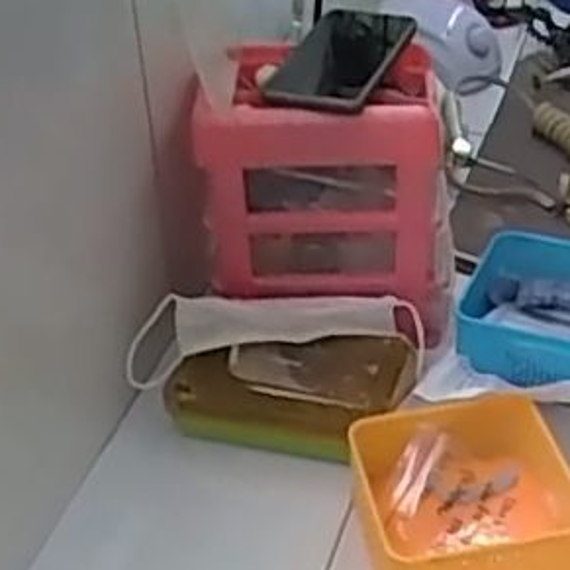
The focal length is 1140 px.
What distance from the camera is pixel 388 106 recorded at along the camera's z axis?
0.814m

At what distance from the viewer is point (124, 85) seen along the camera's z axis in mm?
822

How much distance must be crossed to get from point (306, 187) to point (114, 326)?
182mm

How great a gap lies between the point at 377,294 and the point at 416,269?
37 millimetres

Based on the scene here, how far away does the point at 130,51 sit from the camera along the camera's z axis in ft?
2.660

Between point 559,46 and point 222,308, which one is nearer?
point 222,308

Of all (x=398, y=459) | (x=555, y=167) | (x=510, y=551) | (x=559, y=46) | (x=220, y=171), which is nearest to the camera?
(x=510, y=551)

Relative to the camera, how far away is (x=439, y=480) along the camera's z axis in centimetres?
76.0

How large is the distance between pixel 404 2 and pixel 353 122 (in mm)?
562

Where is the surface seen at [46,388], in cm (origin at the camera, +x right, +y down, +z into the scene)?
(-18.2, 7.9, 87.4)

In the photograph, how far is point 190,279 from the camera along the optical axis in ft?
2.900

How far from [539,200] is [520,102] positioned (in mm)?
177

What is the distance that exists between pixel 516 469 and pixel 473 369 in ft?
0.375

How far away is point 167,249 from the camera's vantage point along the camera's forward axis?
0.874m

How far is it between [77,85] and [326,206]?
0.666ft

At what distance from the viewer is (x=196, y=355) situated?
837mm

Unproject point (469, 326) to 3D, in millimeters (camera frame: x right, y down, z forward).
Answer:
(139, 31, 855)

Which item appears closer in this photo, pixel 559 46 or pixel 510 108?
pixel 510 108

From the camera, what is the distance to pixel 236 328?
33.55 inches

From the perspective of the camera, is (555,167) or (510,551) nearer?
(510,551)

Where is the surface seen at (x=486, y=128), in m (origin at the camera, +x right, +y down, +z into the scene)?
(0.212, -0.164, 1.199)

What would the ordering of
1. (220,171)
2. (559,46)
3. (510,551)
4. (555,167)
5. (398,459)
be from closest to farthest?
1. (510,551)
2. (398,459)
3. (220,171)
4. (555,167)
5. (559,46)

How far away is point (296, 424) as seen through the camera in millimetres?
816
